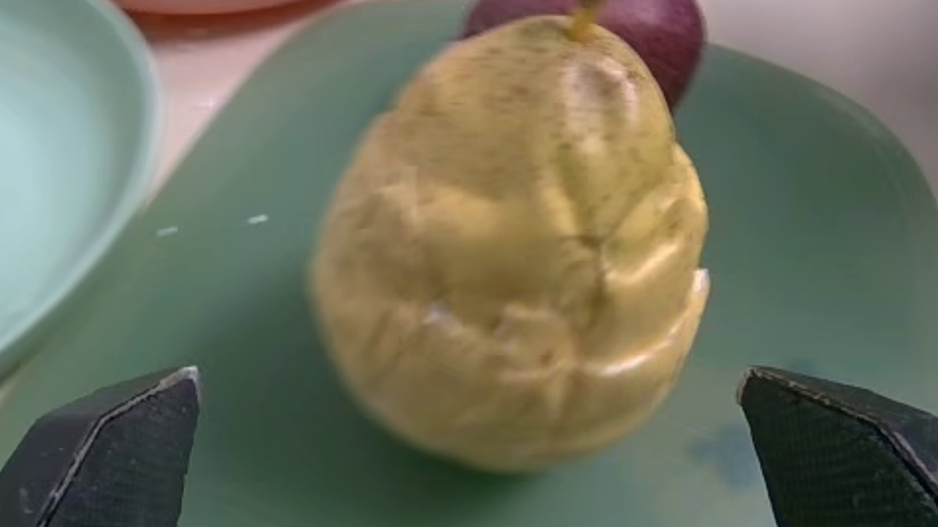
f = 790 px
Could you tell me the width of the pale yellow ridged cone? Roughly 2.5 in.
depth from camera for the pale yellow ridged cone About 4.3 in.
